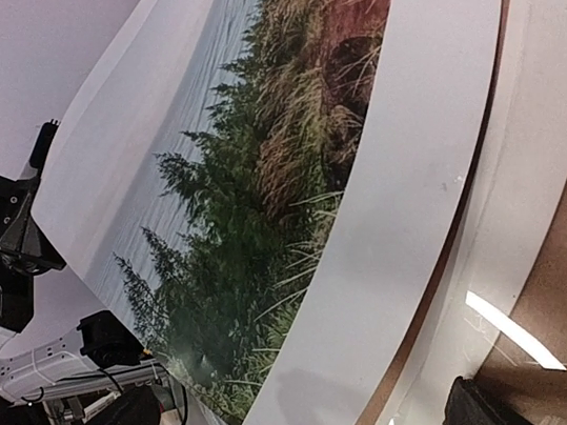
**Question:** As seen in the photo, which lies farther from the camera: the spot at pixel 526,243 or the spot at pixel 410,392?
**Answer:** the spot at pixel 410,392

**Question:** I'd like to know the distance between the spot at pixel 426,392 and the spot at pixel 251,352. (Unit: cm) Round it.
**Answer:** 6 cm

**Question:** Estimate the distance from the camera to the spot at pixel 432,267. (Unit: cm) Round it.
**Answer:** 9 cm

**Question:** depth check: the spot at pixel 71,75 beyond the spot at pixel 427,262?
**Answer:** yes

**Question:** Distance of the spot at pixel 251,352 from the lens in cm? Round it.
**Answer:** 12 cm

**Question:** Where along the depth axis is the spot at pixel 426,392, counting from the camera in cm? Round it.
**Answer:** 10 cm

